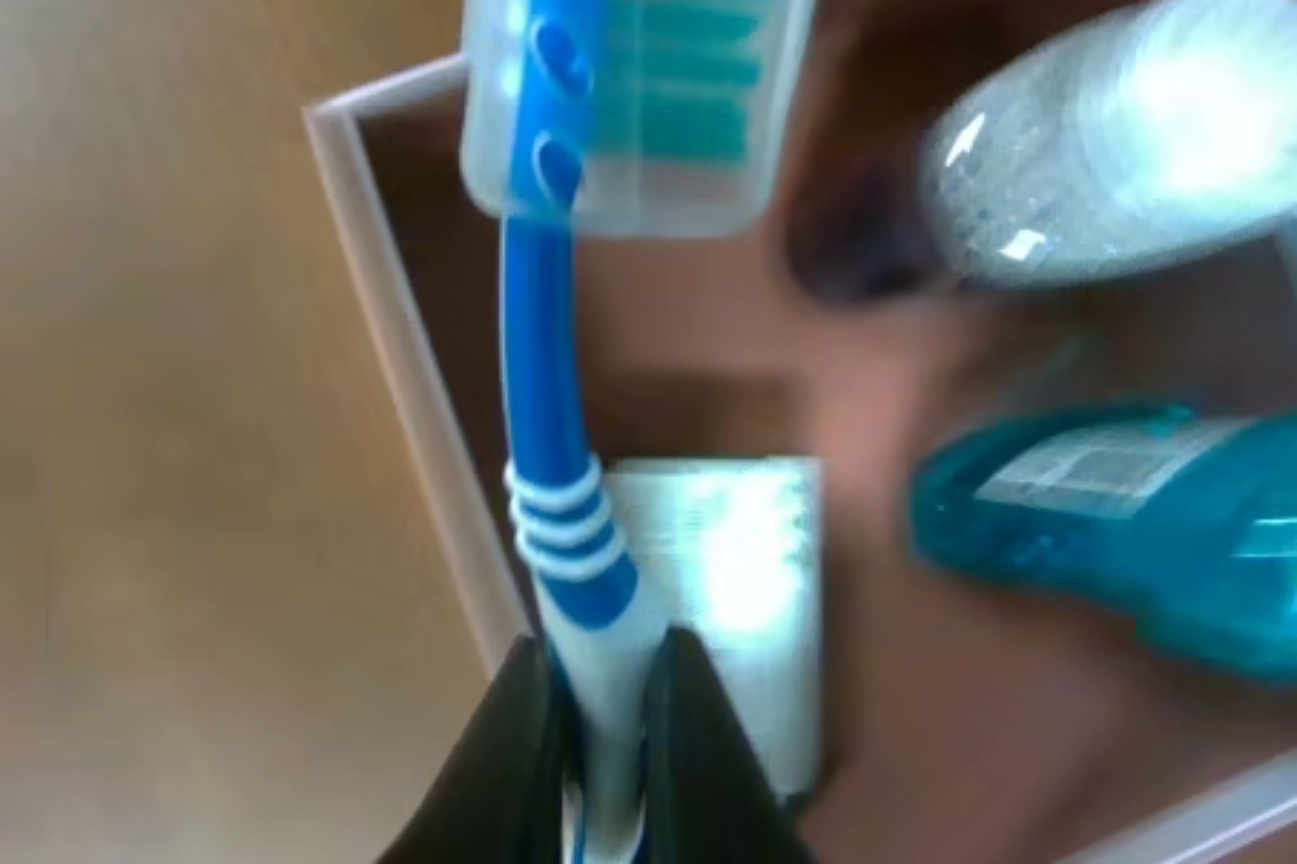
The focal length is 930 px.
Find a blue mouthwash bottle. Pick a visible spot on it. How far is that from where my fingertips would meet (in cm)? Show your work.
Where the fingertips would meet: at (575, 686), depth ≈ 9.5 cm
Blue mouthwash bottle: at (1284, 535), depth ≈ 14.9 cm
Ahead = object depth - fingertip depth = 14.9 - 9.5 = 5.4 cm
Right of the fingertips ≈ 11.4 cm
Down from the fingertips ≈ -0.4 cm
Distance = sqrt(ahead^2 + right^2 + down^2) = sqrt(5.4^2 + 11.4^2 + (-0.4)^2) = 12.6 cm
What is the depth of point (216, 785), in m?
0.252
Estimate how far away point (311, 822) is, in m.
0.254
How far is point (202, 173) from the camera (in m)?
0.265
